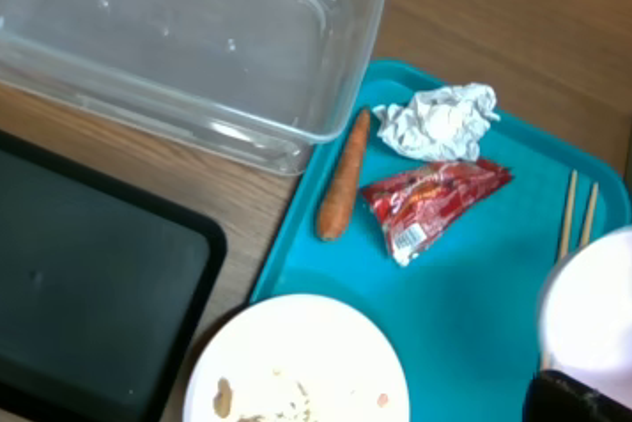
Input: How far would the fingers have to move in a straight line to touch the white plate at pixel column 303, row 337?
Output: approx. 15.6 inches
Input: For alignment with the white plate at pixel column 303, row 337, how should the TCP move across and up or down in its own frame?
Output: right by 1.7 inches, down by 9.8 inches
